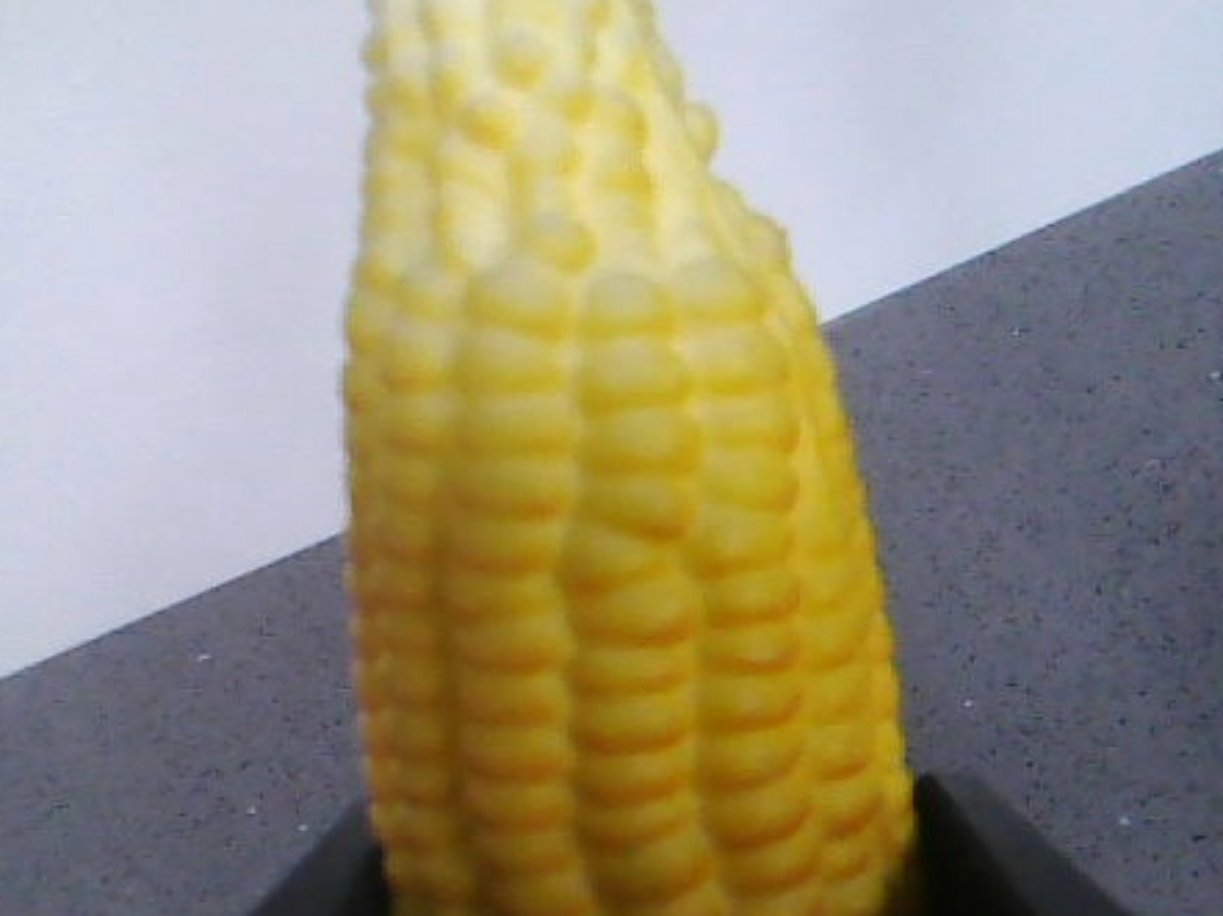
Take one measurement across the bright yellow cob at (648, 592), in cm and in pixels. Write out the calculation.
True size: about 3.9 cm
Endpoints: (357, 625), (877, 567)
Size in the image = sqrt((877 - 357)^2 + (625 - 567)^2) = 523 px
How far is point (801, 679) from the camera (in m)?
0.094
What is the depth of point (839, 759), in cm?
9.7
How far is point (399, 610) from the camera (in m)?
0.094
